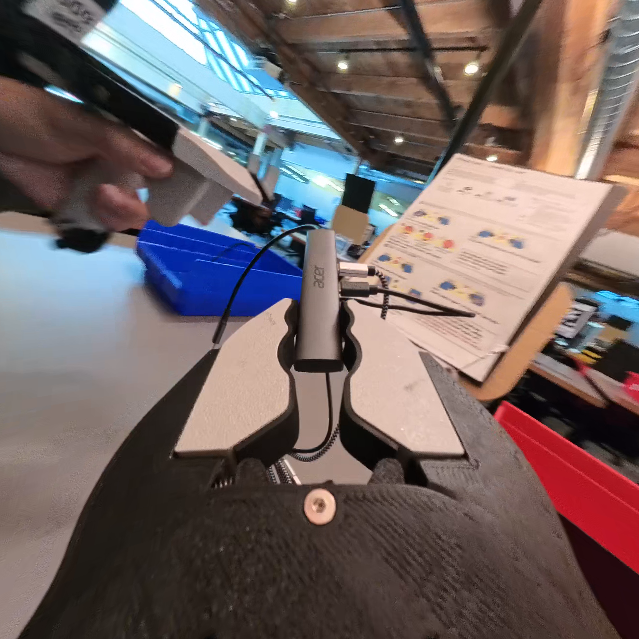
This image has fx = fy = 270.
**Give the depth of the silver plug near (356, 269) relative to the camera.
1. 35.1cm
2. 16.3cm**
2

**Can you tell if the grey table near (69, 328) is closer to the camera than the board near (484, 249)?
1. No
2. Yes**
2

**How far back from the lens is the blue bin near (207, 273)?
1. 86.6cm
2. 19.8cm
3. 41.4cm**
3

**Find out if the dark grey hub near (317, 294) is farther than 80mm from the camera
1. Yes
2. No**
1

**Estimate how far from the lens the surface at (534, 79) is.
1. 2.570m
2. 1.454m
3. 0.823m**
1

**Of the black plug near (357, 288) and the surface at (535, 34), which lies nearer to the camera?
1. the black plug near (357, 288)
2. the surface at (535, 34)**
1

